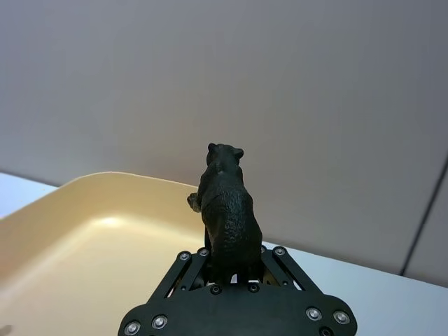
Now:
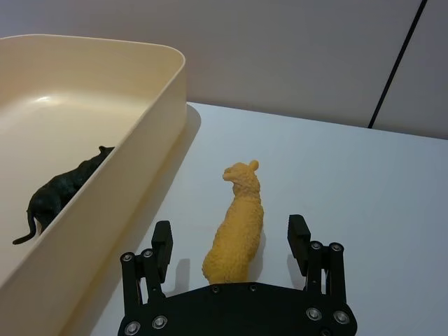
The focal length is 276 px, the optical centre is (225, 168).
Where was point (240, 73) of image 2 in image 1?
[280, 215]
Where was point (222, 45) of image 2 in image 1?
[267, 192]
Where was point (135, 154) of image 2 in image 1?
hidden
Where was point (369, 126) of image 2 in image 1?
[401, 273]
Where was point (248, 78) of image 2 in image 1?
[288, 220]
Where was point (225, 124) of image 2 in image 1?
hidden
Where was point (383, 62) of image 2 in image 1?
[410, 221]
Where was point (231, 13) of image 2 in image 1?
[277, 171]
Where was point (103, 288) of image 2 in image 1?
out of view
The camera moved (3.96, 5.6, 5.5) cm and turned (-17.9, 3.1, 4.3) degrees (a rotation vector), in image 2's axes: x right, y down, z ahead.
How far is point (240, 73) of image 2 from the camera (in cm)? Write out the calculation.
Same point in image 1: (280, 215)
Lens distortion: small
Corrected for the turn = (280, 215) rotated by (17.9, -3.1, -4.3) degrees = (265, 124)
Disparity in y = 124 − 73 = 51 px
Pixels from centre = 124 − 168 = -44 px
Depth = (focal length × move down − pixels from centre × move ahead) / disparity = (276 × 5.6 − (-44) × 5.5) / 51 = (1545.6 − (-242)) / 51 = 1787.6 / 51 = 35.1 cm
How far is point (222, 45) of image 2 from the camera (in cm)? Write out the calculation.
Same point in image 1: (267, 192)
Lens distortion: small
Corrected for the turn = (267, 192) rotated by (17.9, -3.1, -4.3) degrees = (251, 102)
Disparity in y = 102 − 45 = 57 px
Pixels from centre = 102 − 168 = -66 px
Depth = (focal length × move down − pixels from centre × move ahead) / disparity = (276 × 5.6 − (-66) × 5.5) / 57 = (1545.6 − (-363)) / 57 = 1908.6 / 57 = 33.5 cm
